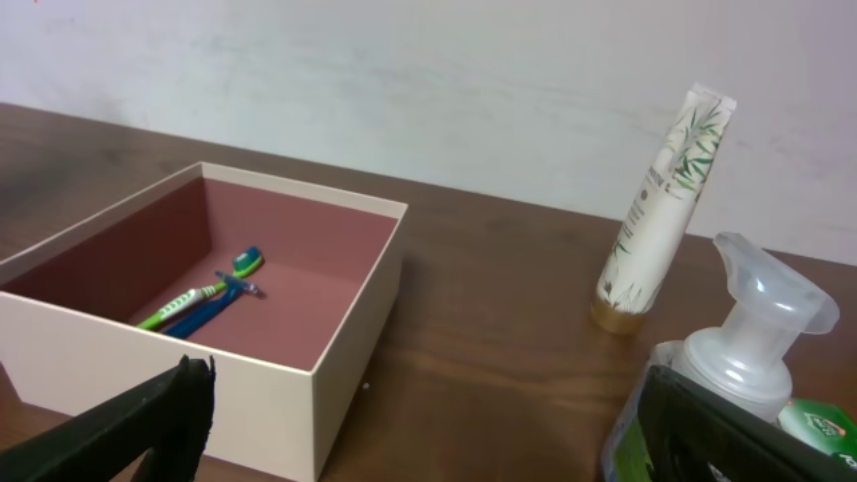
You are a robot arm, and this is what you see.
If someone slid the toothbrushes at (x=194, y=297) farther out on the gripper's same side, would it move right or left as seen by the camera?
A. left
B. right
A
If the gripper needs to retreat from the bottle at (x=750, y=335), does it go right or left from the camera's viewpoint?
A. left
B. right
A
To have a horizontal scan of the image reach the bottle at (x=750, y=335) only after the toothbrushes at (x=194, y=297), should it begin at the left or right edge?
A. left
B. right
A
Suppose scene points in front of the lens get negative z values. Which object's z is the maximum of the two, the bottle at (x=750, y=335) or the toothbrushes at (x=194, y=297)?
A. the bottle
B. the toothbrushes
A
Pulled directly away from the camera, would the toothbrushes at (x=194, y=297) lead the way ahead of the bottle at (x=750, y=335)?
A. no
B. yes
B
